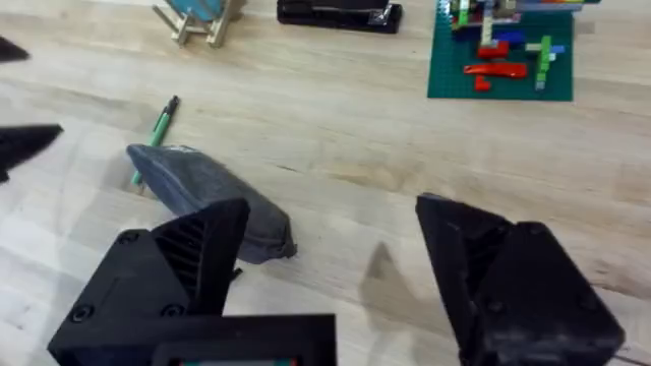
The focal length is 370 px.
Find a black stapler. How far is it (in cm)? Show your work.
Location: (367, 15)
Endpoints: (278, 16), (401, 16)
Apparent span = 401 - 278 = 123 px
Real span ~ 18.1 cm
Depth = focal length * real span / apparent span = 370 * 18.1 / 123 = 54.4 cm
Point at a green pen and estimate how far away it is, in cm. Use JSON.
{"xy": [161, 126], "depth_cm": 55.9}
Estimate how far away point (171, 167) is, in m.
0.431
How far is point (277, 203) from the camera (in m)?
0.481
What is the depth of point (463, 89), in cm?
45.5
